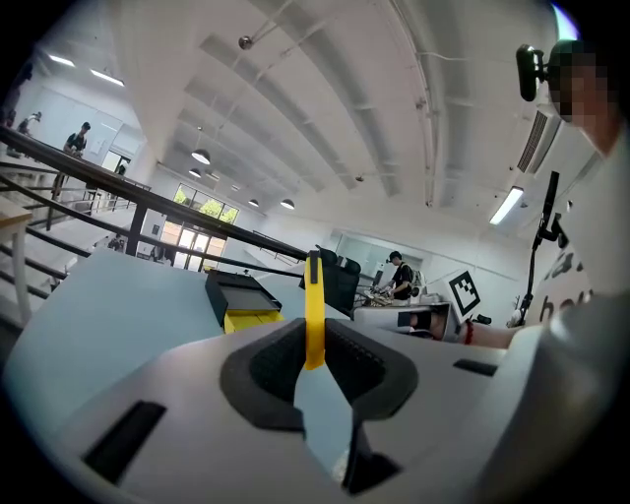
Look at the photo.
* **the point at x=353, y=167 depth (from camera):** 3.81 metres.
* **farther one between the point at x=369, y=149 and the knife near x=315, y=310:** The point at x=369, y=149.
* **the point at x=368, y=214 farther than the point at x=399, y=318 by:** 4.43 metres.
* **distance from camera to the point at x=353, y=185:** 4.55 metres.
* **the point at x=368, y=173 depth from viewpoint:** 3.73 metres.
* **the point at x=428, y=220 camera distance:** 3.64 metres.
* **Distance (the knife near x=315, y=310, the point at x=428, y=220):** 4.90 metres.
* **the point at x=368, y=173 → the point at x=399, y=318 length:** 4.41 metres.
